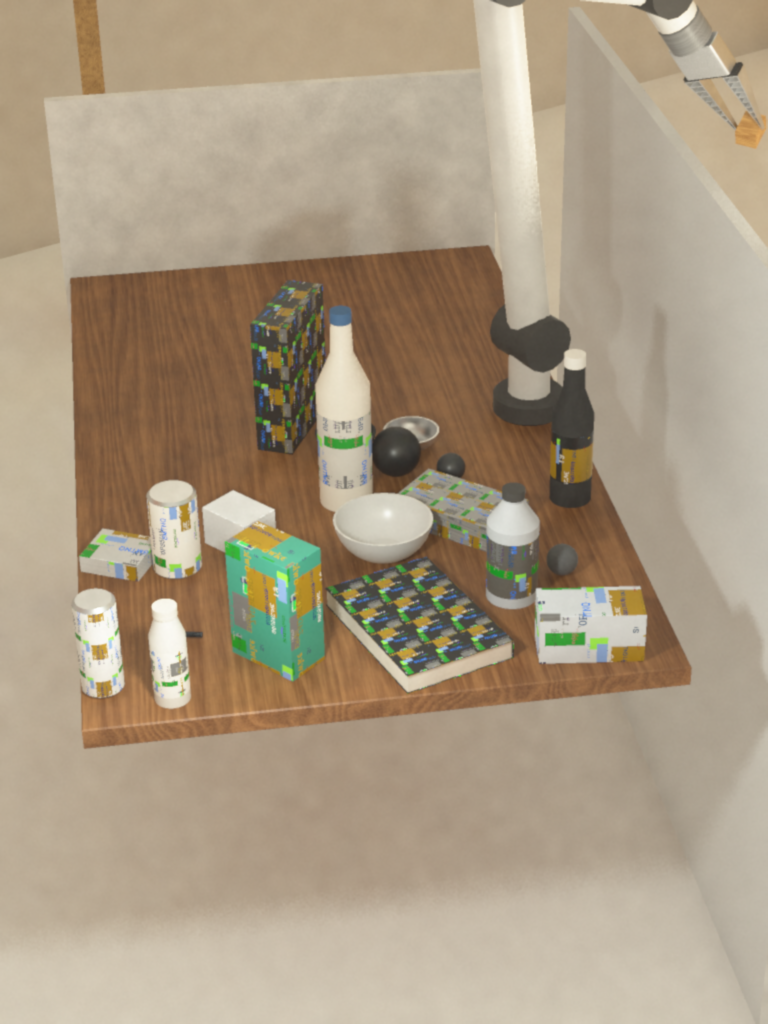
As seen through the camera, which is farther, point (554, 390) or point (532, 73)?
point (532, 73)

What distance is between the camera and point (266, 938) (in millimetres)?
2984

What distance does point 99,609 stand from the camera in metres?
2.35

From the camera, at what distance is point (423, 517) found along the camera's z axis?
269.6 centimetres

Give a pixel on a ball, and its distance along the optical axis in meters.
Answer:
(451, 465), 2.822 meters

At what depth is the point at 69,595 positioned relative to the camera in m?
3.80

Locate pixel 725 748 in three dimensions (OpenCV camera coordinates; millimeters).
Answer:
(498, 345, 2838)

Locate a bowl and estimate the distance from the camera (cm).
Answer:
(383,526), 272.6 cm

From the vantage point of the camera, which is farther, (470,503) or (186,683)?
(470,503)

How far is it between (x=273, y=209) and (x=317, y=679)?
127.7 cm

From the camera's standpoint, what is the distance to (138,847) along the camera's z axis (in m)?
3.17

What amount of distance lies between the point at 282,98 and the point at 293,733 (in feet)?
3.62

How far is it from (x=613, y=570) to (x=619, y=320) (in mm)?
712

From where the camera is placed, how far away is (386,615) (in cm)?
251.3

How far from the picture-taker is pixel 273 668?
8.052 ft

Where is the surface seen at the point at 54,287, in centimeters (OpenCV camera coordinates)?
(-84.7, -57.7, 500.6)

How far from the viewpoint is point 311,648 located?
2.45 meters

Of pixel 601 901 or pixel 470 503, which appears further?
pixel 601 901

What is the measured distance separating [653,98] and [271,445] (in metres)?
3.56
